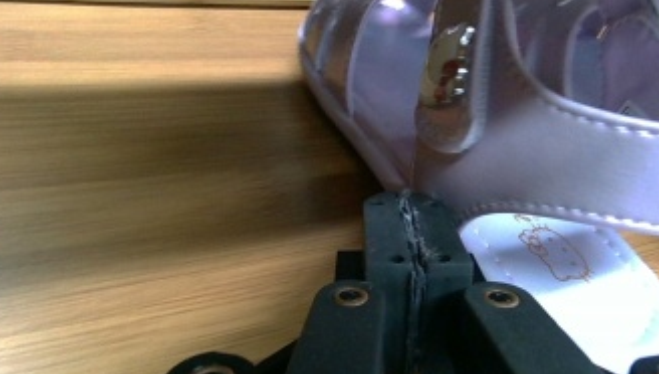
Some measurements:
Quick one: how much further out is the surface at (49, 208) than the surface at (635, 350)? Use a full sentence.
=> The extra depth of the surface at (49, 208) over the surface at (635, 350) is 3.0 cm.
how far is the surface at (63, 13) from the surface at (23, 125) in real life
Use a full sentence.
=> The surface at (63, 13) lies at a distance from the surface at (23, 125) of about 6.9 cm.
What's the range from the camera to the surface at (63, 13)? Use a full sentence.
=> The camera depth at the surface at (63, 13) is 18.0 cm.
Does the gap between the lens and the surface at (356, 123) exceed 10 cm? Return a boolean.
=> True
